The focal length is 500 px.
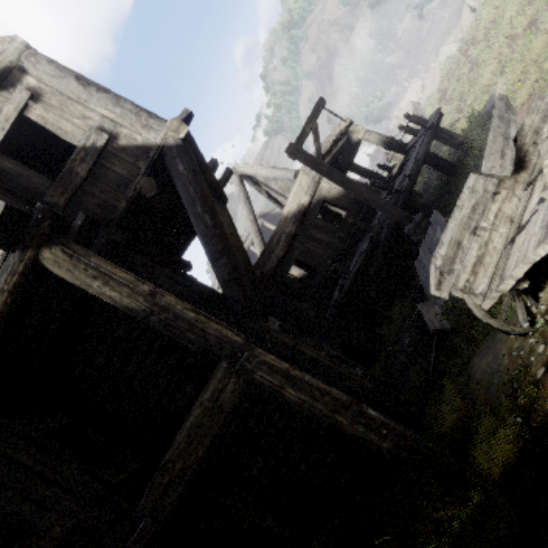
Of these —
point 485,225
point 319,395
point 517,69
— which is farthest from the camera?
point 517,69

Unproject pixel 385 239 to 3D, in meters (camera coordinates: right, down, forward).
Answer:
(3.50, -0.96, 15.55)

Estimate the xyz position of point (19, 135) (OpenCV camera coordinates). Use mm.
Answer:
(-4013, -2094, 8715)

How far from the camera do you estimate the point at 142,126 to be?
8391 millimetres

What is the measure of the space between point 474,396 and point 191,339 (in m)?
3.34

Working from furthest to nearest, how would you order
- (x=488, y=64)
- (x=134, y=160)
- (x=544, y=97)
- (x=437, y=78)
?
(x=437, y=78), (x=488, y=64), (x=134, y=160), (x=544, y=97)

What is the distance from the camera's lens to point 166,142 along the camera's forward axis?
8347 millimetres

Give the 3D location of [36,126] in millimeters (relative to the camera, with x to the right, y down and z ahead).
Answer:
(-4244, -2544, 9893)

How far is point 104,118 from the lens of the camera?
8491mm

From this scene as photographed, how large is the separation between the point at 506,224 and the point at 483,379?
1760mm

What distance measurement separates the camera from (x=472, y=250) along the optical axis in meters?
4.99

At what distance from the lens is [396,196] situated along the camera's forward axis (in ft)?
53.6

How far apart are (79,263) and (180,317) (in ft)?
4.23

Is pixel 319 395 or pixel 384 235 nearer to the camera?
pixel 319 395

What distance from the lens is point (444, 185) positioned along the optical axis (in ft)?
62.6

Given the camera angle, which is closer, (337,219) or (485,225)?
(485,225)

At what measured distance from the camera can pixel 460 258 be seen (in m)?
4.98

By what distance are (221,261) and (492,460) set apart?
5144mm

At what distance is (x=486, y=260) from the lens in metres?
4.88

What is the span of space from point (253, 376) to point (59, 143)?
7.45 meters

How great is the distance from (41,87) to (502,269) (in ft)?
24.5

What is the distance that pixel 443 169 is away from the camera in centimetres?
1867

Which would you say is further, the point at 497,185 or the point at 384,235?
the point at 384,235
